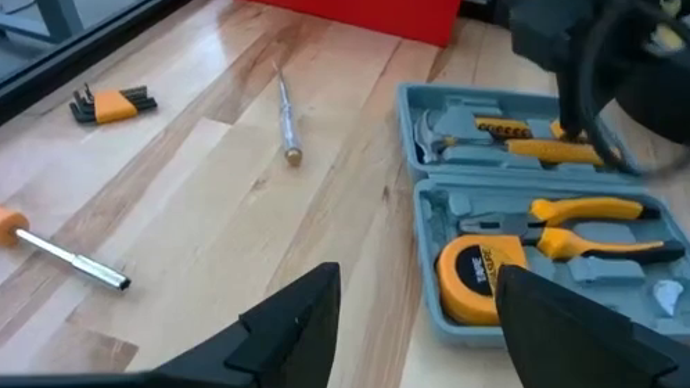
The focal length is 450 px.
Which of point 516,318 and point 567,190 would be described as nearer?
point 516,318

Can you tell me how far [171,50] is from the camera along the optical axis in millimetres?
463

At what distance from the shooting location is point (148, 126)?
378 millimetres

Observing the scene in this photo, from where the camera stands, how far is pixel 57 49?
0.411 meters

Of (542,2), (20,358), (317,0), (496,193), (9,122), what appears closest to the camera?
(20,358)

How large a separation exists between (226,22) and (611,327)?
0.522 m

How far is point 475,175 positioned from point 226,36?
1.030 ft

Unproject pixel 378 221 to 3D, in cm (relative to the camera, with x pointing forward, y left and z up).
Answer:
(32.6, -2.5, -2.0)

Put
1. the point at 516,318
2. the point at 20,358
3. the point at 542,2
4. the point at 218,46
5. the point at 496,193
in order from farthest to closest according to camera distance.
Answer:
the point at 218,46
the point at 496,193
the point at 542,2
the point at 20,358
the point at 516,318

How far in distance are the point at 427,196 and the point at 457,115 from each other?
0.111 meters

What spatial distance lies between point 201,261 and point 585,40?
0.278 meters

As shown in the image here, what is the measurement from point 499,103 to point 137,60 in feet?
1.137

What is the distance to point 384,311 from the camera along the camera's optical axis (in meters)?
0.274

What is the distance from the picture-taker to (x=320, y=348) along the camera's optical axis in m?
0.086

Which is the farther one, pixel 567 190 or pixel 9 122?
pixel 9 122

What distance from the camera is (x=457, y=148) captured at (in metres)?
0.359

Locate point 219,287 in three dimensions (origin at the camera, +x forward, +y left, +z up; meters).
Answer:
(0.278, 0.075, -0.057)

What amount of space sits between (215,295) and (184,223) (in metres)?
0.063

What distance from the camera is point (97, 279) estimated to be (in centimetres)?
26.7

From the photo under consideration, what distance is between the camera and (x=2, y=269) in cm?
27.7

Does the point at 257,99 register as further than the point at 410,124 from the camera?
Yes

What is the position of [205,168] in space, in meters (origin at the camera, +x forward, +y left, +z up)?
(0.349, 0.104, 0.019)

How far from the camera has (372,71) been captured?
1.546 ft
